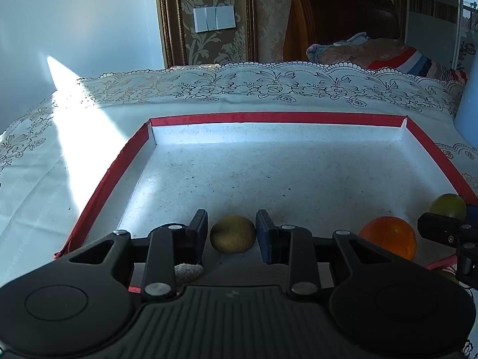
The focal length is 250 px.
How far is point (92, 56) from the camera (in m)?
0.660
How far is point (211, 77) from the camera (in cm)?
48.0
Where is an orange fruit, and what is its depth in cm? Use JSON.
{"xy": [393, 234], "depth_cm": 12.8}
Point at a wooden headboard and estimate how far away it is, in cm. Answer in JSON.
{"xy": [330, 10], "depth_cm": 108.4}
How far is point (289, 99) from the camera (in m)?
0.376
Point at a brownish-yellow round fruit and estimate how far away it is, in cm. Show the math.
Pixel: (233, 234)
Endpoints: (232, 215), (232, 253)
Size in the image = 253 − 215 = 38 px
Actual size ≈ 2.4 cm
Depth = focal length × actual size / size in the image = 250 × 2.4 / 38 = 15.8 cm
